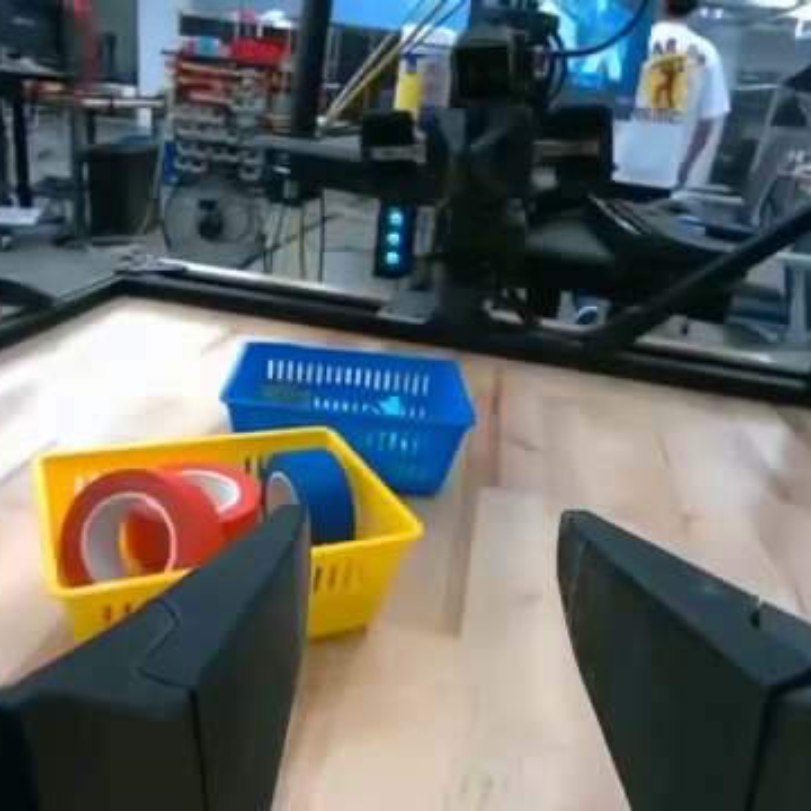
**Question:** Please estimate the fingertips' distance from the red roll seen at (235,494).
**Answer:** 23.9 cm

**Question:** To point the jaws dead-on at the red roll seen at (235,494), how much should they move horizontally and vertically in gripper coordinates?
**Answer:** left by 7.2 cm, then down by 9.5 cm

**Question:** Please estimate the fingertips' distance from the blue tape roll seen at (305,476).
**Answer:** 23.9 cm

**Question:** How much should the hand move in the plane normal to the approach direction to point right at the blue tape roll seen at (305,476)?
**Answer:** left by 4.1 cm, then down by 9.0 cm

